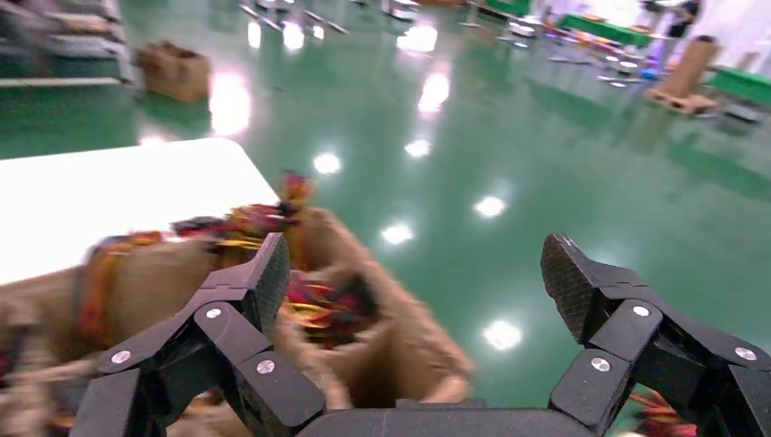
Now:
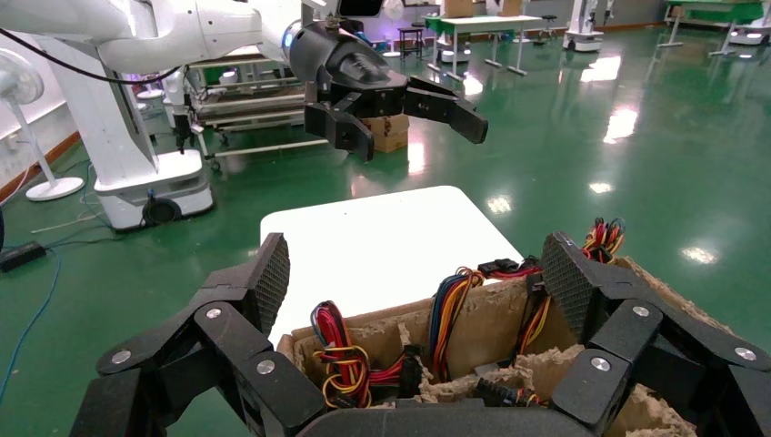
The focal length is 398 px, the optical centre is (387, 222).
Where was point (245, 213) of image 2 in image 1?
out of view
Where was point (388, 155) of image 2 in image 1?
[188, 104]
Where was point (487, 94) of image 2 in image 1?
[308, 48]
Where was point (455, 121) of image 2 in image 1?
moved
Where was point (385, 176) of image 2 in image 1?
[180, 127]
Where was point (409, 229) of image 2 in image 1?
[163, 187]
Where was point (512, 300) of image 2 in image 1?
[196, 260]
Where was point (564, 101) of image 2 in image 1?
[382, 65]
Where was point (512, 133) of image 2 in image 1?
[326, 91]
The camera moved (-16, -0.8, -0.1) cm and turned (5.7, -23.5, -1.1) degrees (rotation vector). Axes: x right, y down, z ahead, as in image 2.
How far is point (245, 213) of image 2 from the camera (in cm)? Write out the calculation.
Match in image 1: out of view, so can't triangulate
Depth ≈ 239.9 cm
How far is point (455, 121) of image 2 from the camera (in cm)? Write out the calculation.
Match in image 1: it moved, so can't triangulate
Depth ≈ 33.3 cm
